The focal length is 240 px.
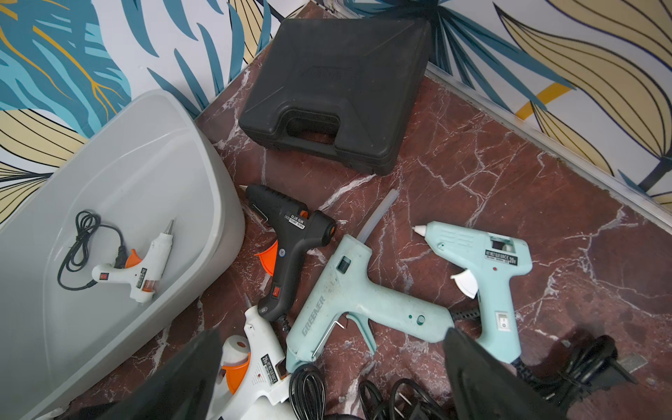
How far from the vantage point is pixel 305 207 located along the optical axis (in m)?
0.33

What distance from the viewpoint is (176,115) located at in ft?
1.35

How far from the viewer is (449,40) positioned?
341mm

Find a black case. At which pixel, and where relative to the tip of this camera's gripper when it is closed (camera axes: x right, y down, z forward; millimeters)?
(338,91), offset (10, -189, 208)

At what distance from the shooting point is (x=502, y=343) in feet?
0.70

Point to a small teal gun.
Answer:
(487,261)

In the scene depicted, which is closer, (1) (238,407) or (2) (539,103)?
(1) (238,407)

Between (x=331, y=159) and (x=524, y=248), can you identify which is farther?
(x=331, y=159)

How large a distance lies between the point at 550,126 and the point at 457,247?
21.3cm

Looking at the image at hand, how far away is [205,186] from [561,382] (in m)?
0.50

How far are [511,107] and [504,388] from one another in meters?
0.39

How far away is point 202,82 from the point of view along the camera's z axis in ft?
1.54

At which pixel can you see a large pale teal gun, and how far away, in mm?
(356, 291), 267 mm

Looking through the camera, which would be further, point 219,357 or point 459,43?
point 459,43

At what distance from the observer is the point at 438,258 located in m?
0.28

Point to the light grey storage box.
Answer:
[145,174]

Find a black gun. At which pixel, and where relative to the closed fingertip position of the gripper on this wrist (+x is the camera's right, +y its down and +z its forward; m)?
[291,233], offset (-0.052, -0.018, 0.217)

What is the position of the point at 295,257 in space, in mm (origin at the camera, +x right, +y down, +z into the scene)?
(-45, 62, 307)

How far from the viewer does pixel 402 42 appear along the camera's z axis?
0.960 feet

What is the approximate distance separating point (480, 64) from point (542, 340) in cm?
32.1

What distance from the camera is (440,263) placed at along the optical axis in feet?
0.92

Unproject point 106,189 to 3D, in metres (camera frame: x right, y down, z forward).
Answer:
(-0.434, -0.031, 0.457)
